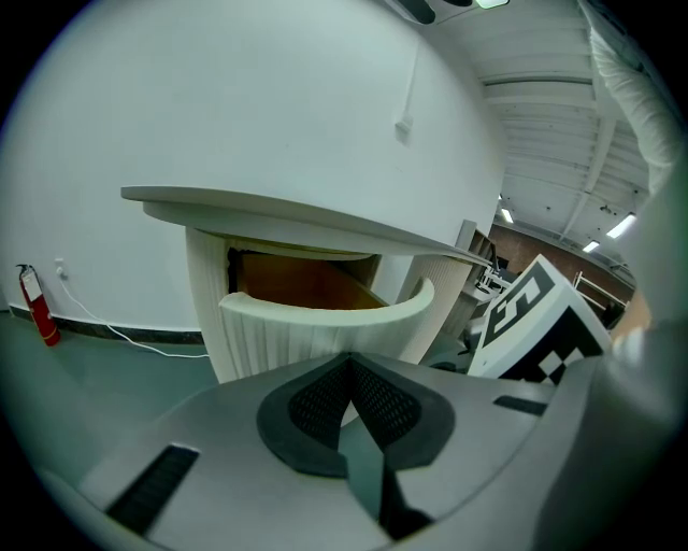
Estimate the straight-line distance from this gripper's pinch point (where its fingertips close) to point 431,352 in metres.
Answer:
1.378

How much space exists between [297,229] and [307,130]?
0.706 meters

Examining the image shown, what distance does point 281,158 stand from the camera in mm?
524

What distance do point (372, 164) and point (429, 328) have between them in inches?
33.98

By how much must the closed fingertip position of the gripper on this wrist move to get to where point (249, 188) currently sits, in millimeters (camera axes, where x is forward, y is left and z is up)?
(411, 369, 380)

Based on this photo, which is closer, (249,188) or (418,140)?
(249,188)

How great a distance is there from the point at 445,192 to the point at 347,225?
1.306m

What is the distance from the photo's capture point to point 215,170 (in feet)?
1.421

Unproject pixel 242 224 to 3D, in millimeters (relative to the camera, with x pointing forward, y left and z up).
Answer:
(77, 56, 27)

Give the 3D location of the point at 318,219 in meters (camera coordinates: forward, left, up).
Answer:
(0.079, 0.013, 0.029)

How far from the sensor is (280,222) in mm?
80

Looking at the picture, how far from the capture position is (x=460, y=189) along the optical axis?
107.4 centimetres

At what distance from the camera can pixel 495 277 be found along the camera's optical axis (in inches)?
107.72

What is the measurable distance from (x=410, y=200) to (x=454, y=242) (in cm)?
75.3

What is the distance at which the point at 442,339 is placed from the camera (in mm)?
1321

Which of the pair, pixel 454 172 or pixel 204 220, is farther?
pixel 454 172

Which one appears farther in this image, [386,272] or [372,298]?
[386,272]

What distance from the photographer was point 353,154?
634 millimetres

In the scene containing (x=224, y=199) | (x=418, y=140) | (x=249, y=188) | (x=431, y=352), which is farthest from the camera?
(x=431, y=352)

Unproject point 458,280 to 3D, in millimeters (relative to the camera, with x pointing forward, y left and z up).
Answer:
(638, -505, -24)

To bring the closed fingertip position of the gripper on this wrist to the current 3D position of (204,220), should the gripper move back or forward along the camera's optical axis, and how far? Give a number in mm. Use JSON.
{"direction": "back", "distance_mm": 40}

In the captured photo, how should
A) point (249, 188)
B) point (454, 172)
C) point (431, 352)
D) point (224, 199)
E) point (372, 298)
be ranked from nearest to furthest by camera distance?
point (224, 199), point (372, 298), point (249, 188), point (454, 172), point (431, 352)

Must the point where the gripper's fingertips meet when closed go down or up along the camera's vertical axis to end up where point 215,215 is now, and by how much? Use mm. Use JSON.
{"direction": "up", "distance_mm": 84}

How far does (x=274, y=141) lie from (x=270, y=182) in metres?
0.162

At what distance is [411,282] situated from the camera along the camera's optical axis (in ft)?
2.448

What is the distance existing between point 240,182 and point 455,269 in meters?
0.925

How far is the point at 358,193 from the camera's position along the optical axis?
73.0 cm
